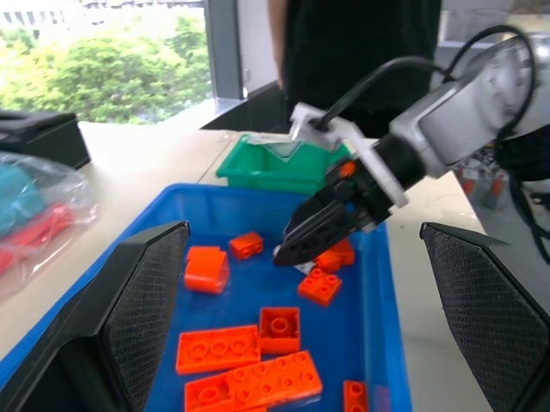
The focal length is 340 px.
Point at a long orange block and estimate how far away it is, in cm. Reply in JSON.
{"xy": [216, 349], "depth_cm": 24.0}
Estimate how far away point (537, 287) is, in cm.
6.2
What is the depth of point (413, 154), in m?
0.241
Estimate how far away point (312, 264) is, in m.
0.314
